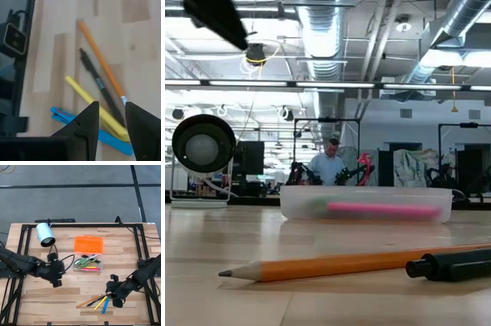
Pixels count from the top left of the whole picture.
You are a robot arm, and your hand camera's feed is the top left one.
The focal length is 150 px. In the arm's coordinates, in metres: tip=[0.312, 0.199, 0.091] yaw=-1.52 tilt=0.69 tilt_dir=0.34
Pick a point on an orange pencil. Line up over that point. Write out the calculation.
Orange pencil: pixel (100, 56)
Spot straight below the gripper: (123, 117)
Error right in the picture ≈ -0.032 m
Error up in the picture ≈ 0.098 m
Picture right, in the arm's axes = (cos(yaw), sin(yaw)) = (cos(-1.52), sin(-1.52)) = (0.051, -0.999)
Picture up, in the arm's axes = (-sin(yaw), cos(yaw)) = (0.999, 0.051)
Move = error right · picture right + error up · picture up = -0.032 · (0.051, -0.999) + 0.098 · (0.999, 0.051) = (0.096, 0.037) m
Target = tip + move = (0.312, 0.199) + (0.096, 0.037) = (0.408, 0.236) m
Length of the move = √(0.096² + 0.037²) = 0.103 m
Lined up to begin with (within 0.02 m)? 0.103 ≥ 0.02, so no
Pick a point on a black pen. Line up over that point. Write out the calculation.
Black pen: pixel (100, 85)
Spot straight below the gripper: (123, 117)
Error right in the picture ≈ -0.032 m
Error up in the picture ≈ 0.047 m
Picture right, in the arm's axes = (cos(yaw), sin(yaw)) = (cos(-1.52), sin(-1.52)) = (0.051, -0.999)
Picture up, in the arm's axes = (-sin(yaw), cos(yaw)) = (0.999, 0.051)
Move = error right · picture right + error up · picture up = -0.032 · (0.051, -0.999) + 0.047 · (0.999, 0.051) = (0.045, 0.034) m
Target = tip + move = (0.312, 0.199) + (0.045, 0.034) = (0.357, 0.233) m
Length of the move = √(0.045² + 0.034²) = 0.056 m
Lined up to begin with (within 0.02 m)? 0.056 ≥ 0.02, so no
